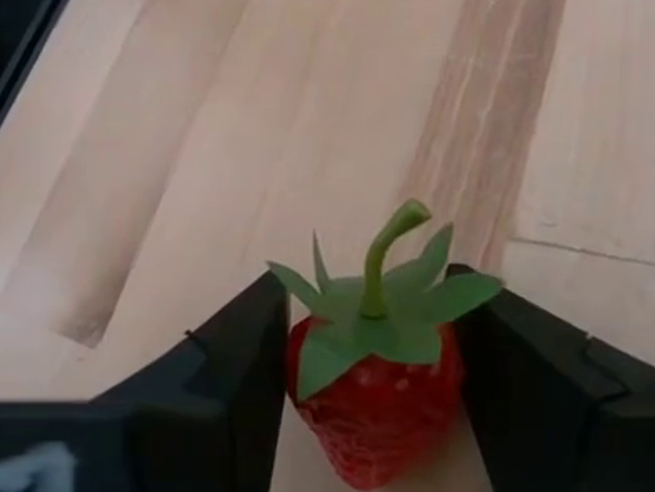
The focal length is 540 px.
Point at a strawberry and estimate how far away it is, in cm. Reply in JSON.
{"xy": [374, 354], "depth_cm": 8.1}
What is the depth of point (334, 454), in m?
0.094
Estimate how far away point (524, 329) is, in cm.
7.5
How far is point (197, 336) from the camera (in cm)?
7.5
